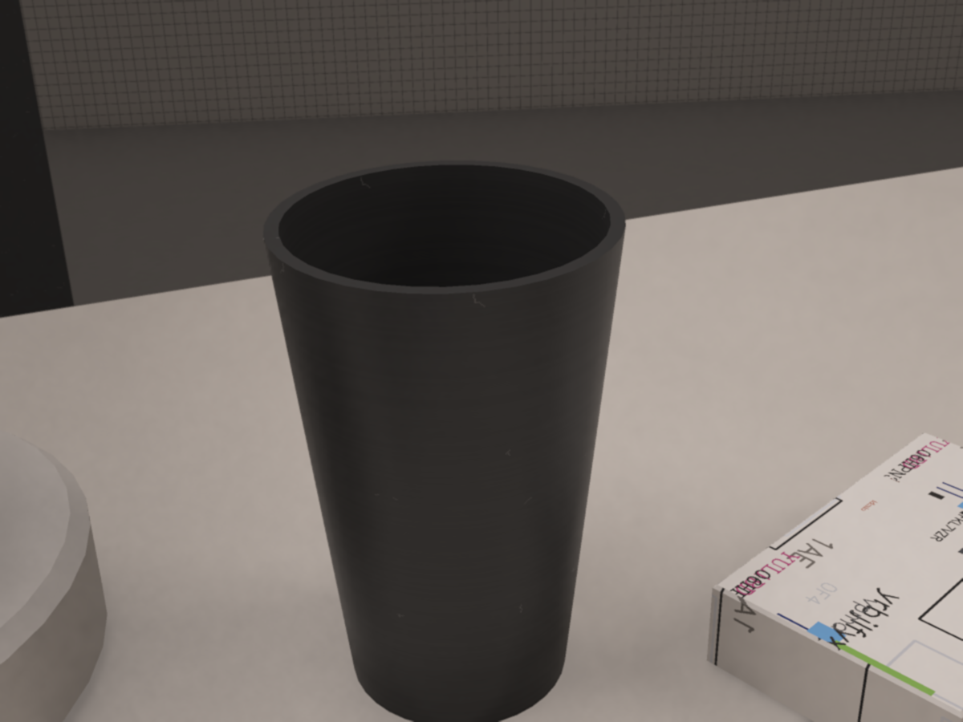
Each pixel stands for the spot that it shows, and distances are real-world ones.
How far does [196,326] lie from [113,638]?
17.8cm

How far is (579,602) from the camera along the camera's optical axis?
333 mm

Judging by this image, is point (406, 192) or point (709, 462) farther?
point (709, 462)

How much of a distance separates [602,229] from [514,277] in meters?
0.035

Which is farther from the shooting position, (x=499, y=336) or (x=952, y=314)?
(x=952, y=314)

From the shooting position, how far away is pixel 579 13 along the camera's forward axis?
147.66 inches

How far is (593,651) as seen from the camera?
1.037 feet

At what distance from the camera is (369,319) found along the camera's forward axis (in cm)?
23.8

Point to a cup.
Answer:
(450, 415)

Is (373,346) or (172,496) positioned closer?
(373,346)

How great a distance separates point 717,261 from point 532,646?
271 millimetres

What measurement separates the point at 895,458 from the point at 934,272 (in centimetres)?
18.7

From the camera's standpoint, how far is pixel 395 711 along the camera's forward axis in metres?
0.297

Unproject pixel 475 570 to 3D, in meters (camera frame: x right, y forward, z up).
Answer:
(-0.001, 0.269, -0.043)

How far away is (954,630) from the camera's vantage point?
0.285 meters

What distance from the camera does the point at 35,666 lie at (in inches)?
11.03

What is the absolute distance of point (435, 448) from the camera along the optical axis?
0.251 metres

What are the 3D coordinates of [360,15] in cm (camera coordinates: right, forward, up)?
(-34.1, 370.0, 97.7)
